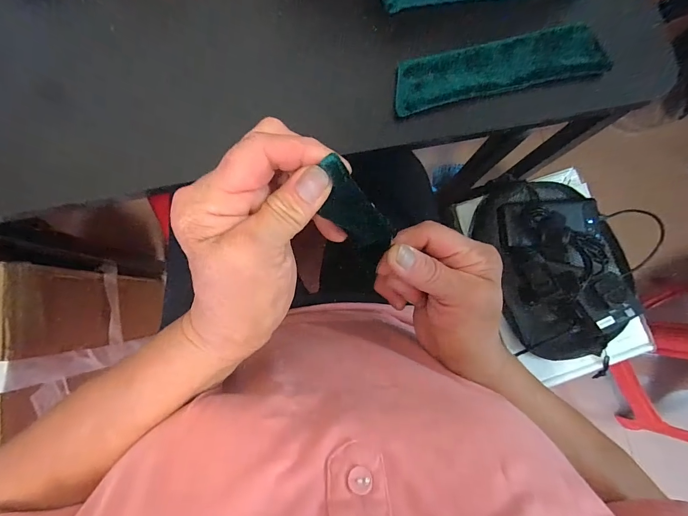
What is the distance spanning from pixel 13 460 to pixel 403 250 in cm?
27.5

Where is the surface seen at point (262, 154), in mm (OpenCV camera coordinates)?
(-40, -50, 166)

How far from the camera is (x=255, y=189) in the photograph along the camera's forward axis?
17.1 cm

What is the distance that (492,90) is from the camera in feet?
0.92

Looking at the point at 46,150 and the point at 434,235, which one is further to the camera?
the point at 46,150

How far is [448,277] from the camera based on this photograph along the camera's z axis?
0.23m

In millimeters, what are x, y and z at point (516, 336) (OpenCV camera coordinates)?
(269, 122, 537)

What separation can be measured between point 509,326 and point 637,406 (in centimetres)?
64.8

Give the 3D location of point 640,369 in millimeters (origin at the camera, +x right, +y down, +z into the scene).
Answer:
(843, 317, 977)

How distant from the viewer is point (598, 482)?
0.26 meters

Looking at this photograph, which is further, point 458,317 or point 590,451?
point 590,451

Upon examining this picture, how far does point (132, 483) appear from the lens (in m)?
0.17

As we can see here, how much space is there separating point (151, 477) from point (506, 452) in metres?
0.19

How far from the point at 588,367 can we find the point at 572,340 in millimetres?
73

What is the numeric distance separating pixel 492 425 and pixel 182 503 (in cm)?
17.3

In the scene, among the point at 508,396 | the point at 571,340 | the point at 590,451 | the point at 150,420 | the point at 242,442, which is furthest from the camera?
the point at 571,340

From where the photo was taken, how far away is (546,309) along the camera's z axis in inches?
20.21

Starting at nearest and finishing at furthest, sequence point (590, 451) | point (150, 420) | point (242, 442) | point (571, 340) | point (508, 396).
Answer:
point (242, 442), point (150, 420), point (508, 396), point (590, 451), point (571, 340)

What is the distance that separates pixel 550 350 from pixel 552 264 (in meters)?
0.13

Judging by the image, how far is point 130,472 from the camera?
17.9 cm

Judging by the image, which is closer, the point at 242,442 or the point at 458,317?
the point at 242,442

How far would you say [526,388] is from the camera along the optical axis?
0.27 metres

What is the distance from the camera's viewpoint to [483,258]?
0.23 meters
